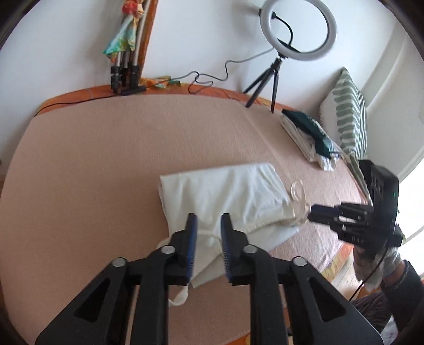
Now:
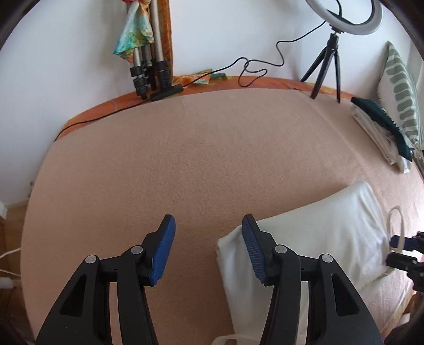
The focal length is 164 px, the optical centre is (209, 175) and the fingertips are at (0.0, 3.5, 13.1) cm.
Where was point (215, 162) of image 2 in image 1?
[161, 141]
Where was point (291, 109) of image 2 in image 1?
[224, 113]
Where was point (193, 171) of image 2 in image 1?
[147, 145]
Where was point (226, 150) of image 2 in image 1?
[169, 135]
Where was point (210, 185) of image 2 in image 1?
[156, 154]
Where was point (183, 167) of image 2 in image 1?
[140, 142]
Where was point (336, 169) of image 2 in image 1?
[249, 155]
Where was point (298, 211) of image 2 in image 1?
[210, 170]
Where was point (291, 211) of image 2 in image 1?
[205, 169]
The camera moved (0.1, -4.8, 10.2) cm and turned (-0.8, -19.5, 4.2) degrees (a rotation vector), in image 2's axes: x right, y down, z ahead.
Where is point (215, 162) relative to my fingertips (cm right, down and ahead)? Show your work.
In image 1: (161, 141)
Lens distortion: too large to triangulate
Depth ~ 19.0 cm
Right of the camera = (x - centre x) * depth / focal length = (215 - 209) * 19.0 / 164 = 0.7 cm
Down from the camera = (y - centre y) * depth / focal length = (162 - 175) * 19.0 / 164 = -1.5 cm
From the fingertips = (right, down, depth) - fingertips = (0.7, -1.5, 19.0) - (0.0, 3.5, 13.1) = (0.7, -5.0, 5.9) cm
Between the fingers? no
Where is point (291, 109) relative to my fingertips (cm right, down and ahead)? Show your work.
In image 1: (224, 113)
Lens distortion: too large to triangulate
Depth ~ 26.7 cm
Right of the camera ~ 15.7 cm
Down from the camera ~ -12.8 cm
From the fingertips = (right, down, depth) - fingertips = (15.7, -12.8, 26.7) - (0.0, 3.5, 13.1) = (15.7, -16.3, 13.6) cm
Between the fingers? no
